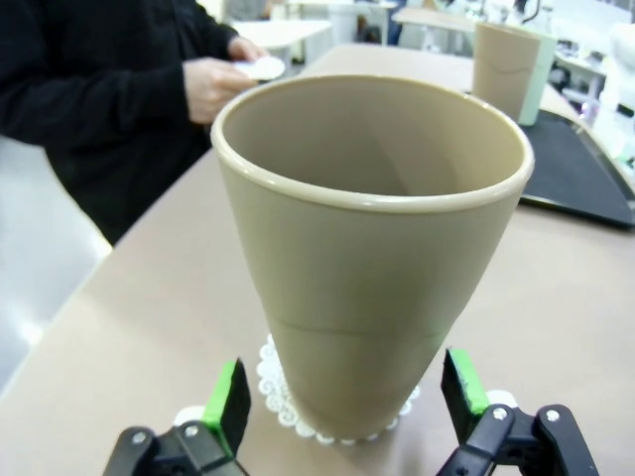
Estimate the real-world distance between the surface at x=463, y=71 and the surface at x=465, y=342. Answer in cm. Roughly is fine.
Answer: 74 cm
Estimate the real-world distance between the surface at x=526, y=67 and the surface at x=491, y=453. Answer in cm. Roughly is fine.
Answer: 43 cm
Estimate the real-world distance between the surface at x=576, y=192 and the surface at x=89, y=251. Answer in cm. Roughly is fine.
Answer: 184 cm
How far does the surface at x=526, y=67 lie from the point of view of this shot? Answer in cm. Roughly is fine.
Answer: About 34 cm.
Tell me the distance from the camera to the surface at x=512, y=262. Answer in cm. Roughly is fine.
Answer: The camera is 27 cm from the surface at x=512, y=262.
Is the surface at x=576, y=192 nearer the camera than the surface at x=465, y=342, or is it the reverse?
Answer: The surface at x=465, y=342, I think.
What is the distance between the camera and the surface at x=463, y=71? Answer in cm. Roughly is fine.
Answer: Approximately 74 cm.
